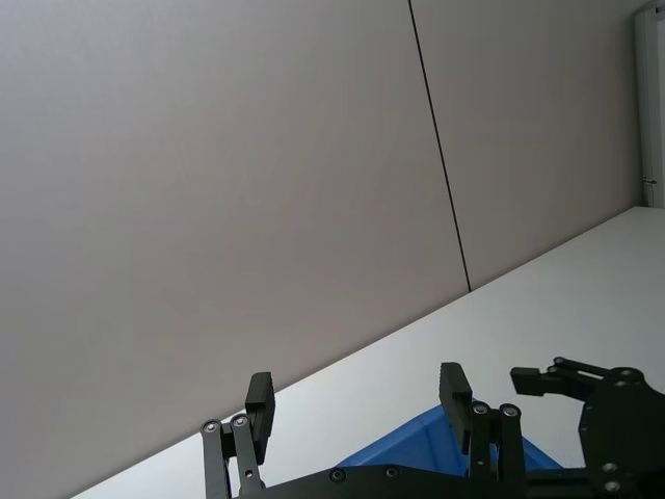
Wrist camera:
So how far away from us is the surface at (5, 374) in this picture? 45.1 centimetres
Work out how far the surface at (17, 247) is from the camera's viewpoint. 43.6 centimetres
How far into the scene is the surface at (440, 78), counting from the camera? 60.5 centimetres
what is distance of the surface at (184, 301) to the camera 51.6 centimetres
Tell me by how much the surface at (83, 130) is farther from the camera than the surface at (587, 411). 22.9 centimetres
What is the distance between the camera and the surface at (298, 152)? 54.1 centimetres
